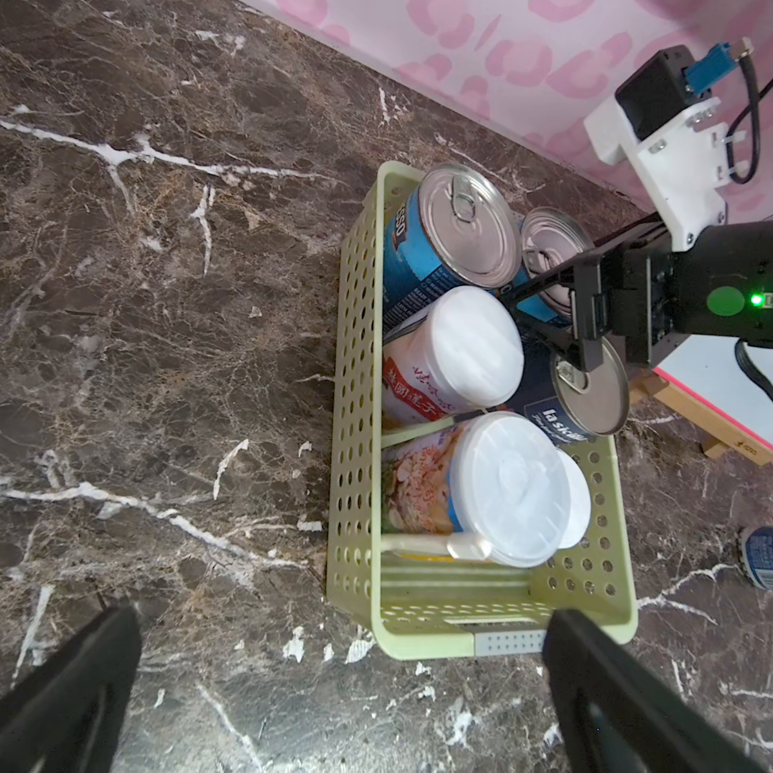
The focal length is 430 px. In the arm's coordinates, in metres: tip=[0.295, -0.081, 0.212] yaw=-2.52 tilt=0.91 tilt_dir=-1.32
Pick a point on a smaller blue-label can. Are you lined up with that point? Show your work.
Smaller blue-label can: pixel (576, 404)
Where the gripper would land, going straight down: (201, 586)
Offset right in the picture ≈ 0.210 m
Offset up in the picture ≈ 0.104 m
Picture right, in the arm's axes = (cos(yaw), sin(yaw)) = (cos(-2.52), sin(-2.52)) = (-0.813, -0.582)
Picture up, in the arm's axes = (-sin(yaw), cos(yaw)) = (0.582, -0.813)
Move = offset right * picture right + offset up * picture up = 0.210 * (-0.813, -0.582) + 0.104 * (0.582, -0.813) = (-0.110, -0.207) m
Goal = tip + move = (0.295, -0.081) + (-0.110, -0.207) = (0.185, -0.288) m
Distance to move = sqrt((-0.110)^2 + (-0.207)^2) = 0.234 m
Lined up (within 0.02 m)? 0.234 >= 0.02, so no
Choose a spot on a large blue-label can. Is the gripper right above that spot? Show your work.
Large blue-label can: pixel (451, 234)
Where the gripper would land, going straight down: (201, 586)
Offset right in the picture ≈ 0.111 m
Offset up in the picture ≈ 0.191 m
Picture right, in the arm's axes = (cos(yaw), sin(yaw)) = (cos(-2.52), sin(-2.52)) = (-0.813, -0.582)
Picture up, in the arm's axes = (-sin(yaw), cos(yaw)) = (0.582, -0.813)
Move = offset right * picture right + offset up * picture up = 0.111 * (-0.813, -0.582) + 0.191 * (0.582, -0.813) = (0.021, -0.220) m
Goal = tip + move = (0.295, -0.081) + (0.021, -0.220) = (0.316, -0.301) m
Distance to move = sqrt(0.021^2 + (-0.220)^2) = 0.221 m
Lined up (within 0.02 m)? 0.221 >= 0.02, so no
